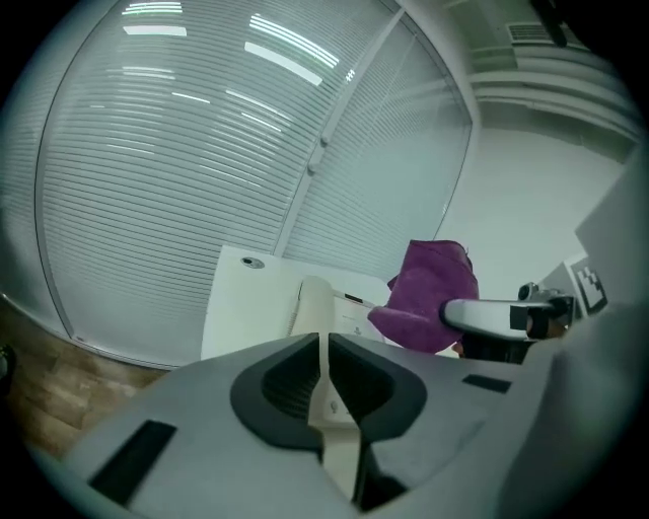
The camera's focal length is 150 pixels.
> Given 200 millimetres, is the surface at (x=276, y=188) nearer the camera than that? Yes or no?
no
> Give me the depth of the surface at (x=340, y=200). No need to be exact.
582 millimetres
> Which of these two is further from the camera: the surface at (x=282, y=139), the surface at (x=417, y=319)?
the surface at (x=282, y=139)
